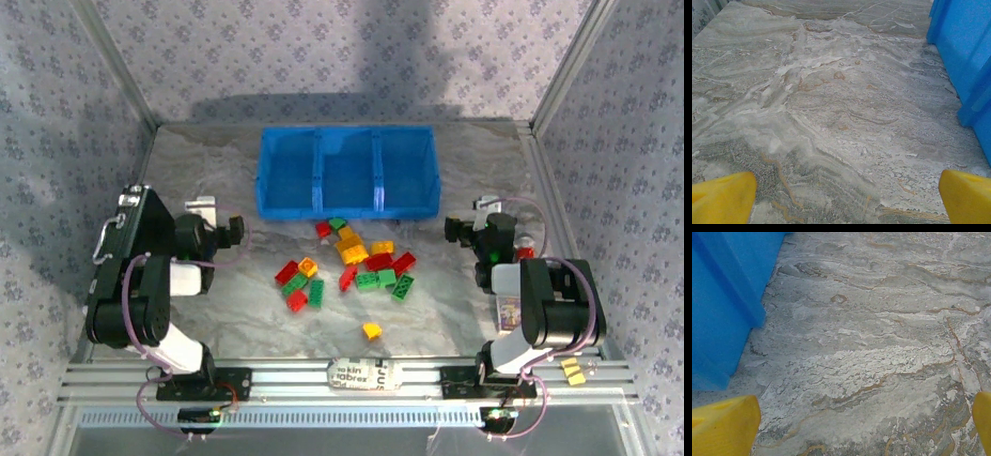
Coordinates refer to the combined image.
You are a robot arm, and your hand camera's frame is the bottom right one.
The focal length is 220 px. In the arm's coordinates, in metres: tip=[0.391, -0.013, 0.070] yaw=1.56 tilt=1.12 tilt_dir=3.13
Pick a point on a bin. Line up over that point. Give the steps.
Bin: at (723, 283)
Spot straight below the gripper: (867, 432)
Offset right in the picture ≈ -0.088 m
Offset up in the picture ≈ 0.074 m
Picture right, in the arm's axes = (cos(yaw), sin(yaw)) = (cos(1.56), sin(1.56)) = (0.011, 1.000)
Picture up, in the arm's axes = (-sin(yaw), cos(yaw)) = (-1.000, 0.011)
Move = offset right × picture right + offset up × picture up = -0.088 × (0.011, 1.000) + 0.074 × (-1.000, 0.011) = (-0.075, -0.087) m
New position = tip + move = (0.391, -0.013) + (-0.075, -0.087) = (0.316, -0.100) m
Length of the move = √((-0.075)² + (-0.087)²) = 0.115 m
Lined up before moving (within 0.02 m)? 0.115 ≥ 0.02, so no
